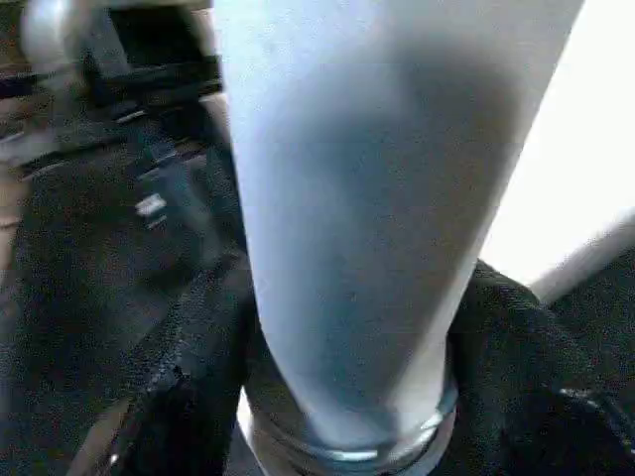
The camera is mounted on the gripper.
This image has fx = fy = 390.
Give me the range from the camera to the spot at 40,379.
The spot at 40,379 sits about 0.118 m away.
